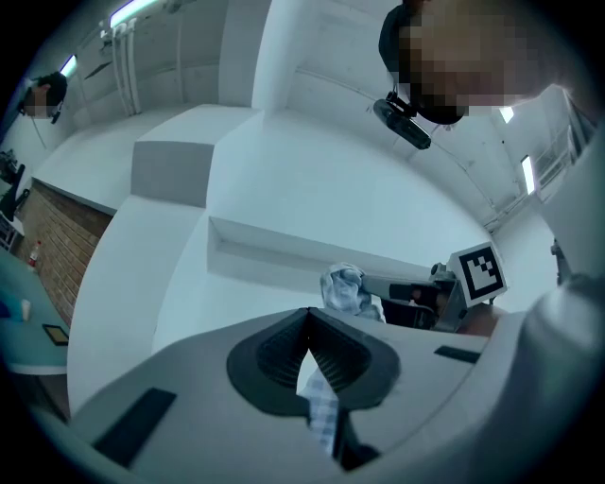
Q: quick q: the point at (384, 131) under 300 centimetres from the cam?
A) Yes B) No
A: A
